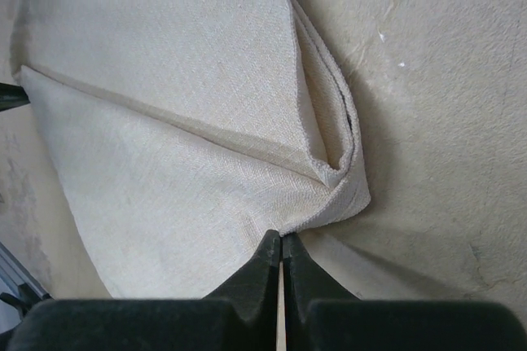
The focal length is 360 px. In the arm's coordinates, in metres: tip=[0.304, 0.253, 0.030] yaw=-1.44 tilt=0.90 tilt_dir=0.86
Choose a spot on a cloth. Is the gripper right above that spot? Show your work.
Cloth: at (188, 92)
Where the gripper would land: (302, 227)
Gap right in the image ≈ -0.071 m
Gap up in the image ≈ 0.060 m
Image right, in the arm's axes = (cos(yaw), sin(yaw)) = (cos(-1.44), sin(-1.44)) = (0.130, -0.991)
Image up, in the arm's axes = (-sin(yaw), cos(yaw)) = (0.991, 0.130)
Move = gap right · image right + gap up · image up = -0.071 · (0.130, -0.991) + 0.060 · (0.991, 0.130) = (0.050, 0.078) m
Goal = tip + move = (0.304, 0.253) + (0.050, 0.078) = (0.354, 0.331) m
Distance to move = √(0.050² + 0.078²) = 0.093 m
Lined up (within 0.02 m)? 0.093 ≥ 0.02, so no
